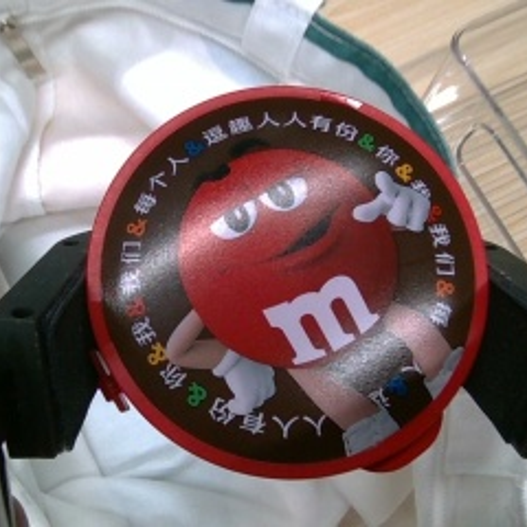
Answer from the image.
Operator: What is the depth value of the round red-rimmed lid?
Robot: Depth: 3.3 in.
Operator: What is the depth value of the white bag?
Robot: Depth: 8.4 in.
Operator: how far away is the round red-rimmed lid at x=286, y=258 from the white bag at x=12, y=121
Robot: About 7.2 in.
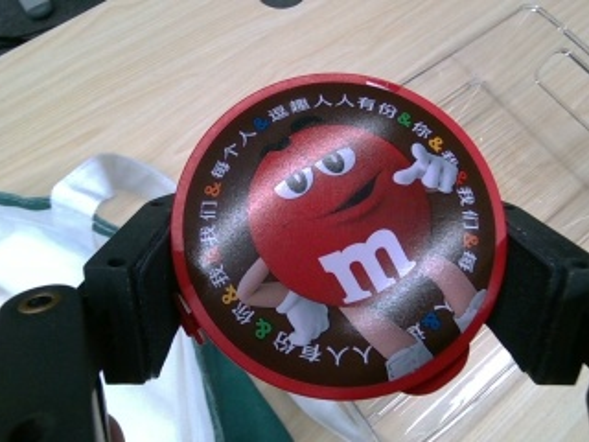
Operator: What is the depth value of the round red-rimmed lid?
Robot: Depth: 3.3 in.
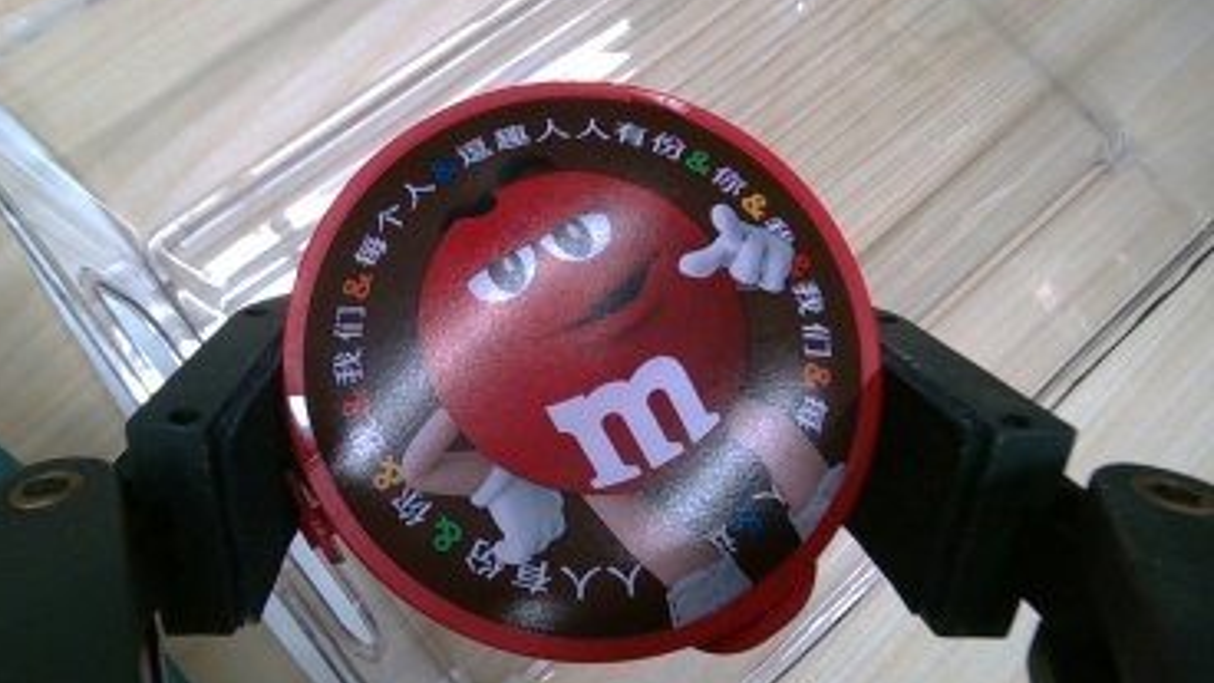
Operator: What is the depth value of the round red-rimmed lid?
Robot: Depth: 3.3 in.
